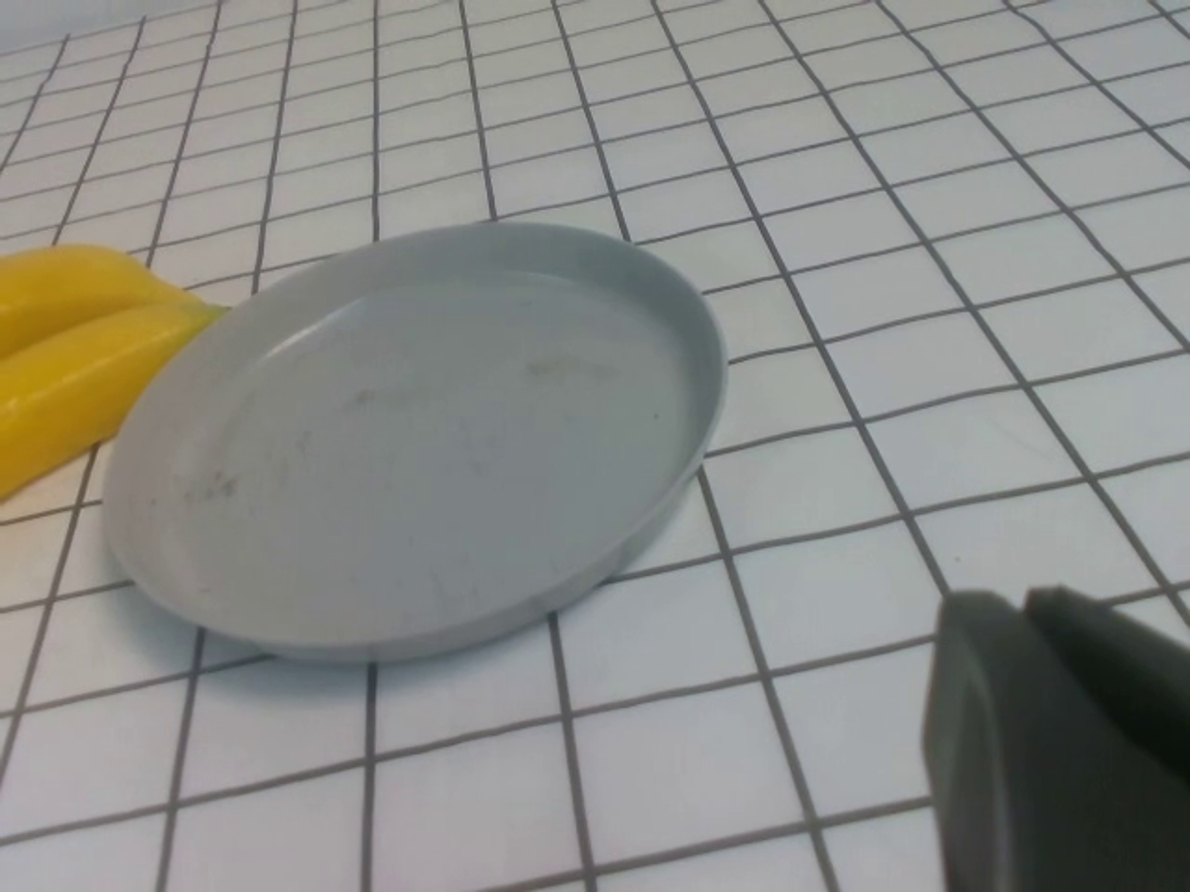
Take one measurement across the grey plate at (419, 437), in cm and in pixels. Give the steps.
Real size ≈ 18.8 cm
Opposite edges: (109, 541), (724, 352)
Apparent size = √((724 − 109)² + (541 − 352)²) = 643 px
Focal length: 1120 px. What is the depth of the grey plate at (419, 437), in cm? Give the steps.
Distance from the camera = focal length × real size ÷ apparent size = 1120 × 18.8 ÷ 643 = 32.7 cm
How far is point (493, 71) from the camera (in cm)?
56.4
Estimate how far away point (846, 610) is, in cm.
28.3
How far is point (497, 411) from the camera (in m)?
0.360
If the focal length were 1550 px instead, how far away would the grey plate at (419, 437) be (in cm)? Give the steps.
Distance from the camera = focal length × real size ÷ apparent size = 1550 × 18.8 ÷ 643 = 45.3 cm
